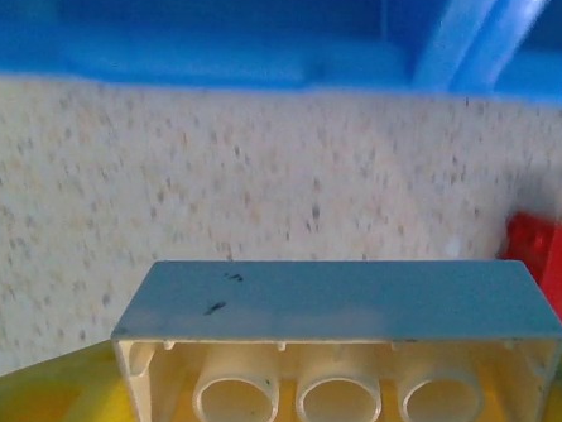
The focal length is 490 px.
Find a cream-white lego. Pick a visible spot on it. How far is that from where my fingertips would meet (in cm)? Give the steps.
Where the fingertips would meet: at (338, 363), depth: about 9.3 cm
Cream-white lego: at (339, 316), depth: about 7.4 cm
Ahead = object depth - fingertip depth = 7.4 - 9.3 = -1.9 cm
Right of the fingertips: about 0.0 cm
Down from the fingertips: about -1.4 cm
Straight-line distance = sqrt(ahead^2 + right^2 + down^2) = sqrt((-1.9)^2 + 0.0^2 + (-1.4)^2) = 2.4 cm
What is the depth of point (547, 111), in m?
0.216
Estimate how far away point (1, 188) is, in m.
0.195
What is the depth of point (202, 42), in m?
0.144
